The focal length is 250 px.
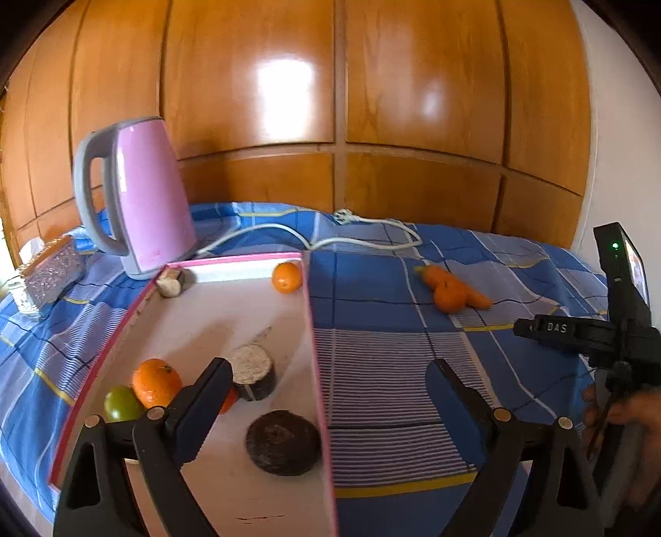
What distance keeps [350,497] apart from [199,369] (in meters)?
0.151

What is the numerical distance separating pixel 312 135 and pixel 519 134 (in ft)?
1.568

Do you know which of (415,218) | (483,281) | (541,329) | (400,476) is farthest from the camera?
(415,218)

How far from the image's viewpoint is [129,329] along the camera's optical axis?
0.196 m

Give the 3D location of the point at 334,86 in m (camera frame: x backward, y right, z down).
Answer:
(-0.366, 0.012, -0.378)

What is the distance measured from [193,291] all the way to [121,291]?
0.478ft

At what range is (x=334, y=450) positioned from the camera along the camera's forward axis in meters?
0.136

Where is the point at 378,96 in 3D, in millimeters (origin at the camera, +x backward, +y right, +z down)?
(-375, 95, -364)

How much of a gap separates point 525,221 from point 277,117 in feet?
2.087

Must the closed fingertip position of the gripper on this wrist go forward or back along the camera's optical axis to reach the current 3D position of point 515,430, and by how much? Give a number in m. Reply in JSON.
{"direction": "back", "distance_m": 0.077}

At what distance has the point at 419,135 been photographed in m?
0.414

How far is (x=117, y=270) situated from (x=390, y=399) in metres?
0.474

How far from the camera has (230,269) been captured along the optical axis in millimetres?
296

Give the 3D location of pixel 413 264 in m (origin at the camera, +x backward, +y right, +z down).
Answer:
(-0.348, 0.122, -0.034)

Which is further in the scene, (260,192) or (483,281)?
(260,192)

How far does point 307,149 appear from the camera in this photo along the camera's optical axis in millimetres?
441

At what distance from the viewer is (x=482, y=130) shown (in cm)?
39.2

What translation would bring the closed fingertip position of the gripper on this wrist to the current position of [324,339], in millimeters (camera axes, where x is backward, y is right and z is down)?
(-97, -3, 12)

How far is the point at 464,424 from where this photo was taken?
0.068 meters

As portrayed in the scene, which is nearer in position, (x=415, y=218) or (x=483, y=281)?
(x=483, y=281)

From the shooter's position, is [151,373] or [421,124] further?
[421,124]

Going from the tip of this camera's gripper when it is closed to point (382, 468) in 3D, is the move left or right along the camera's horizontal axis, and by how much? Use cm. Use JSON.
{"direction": "right", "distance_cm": 3.3}

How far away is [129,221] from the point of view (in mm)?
263

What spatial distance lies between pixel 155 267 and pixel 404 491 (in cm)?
39.0

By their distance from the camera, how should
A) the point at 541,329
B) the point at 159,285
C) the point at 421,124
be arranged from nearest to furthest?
the point at 541,329, the point at 159,285, the point at 421,124

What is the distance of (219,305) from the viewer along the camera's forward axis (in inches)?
10.23

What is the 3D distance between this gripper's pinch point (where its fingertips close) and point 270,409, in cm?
7.0
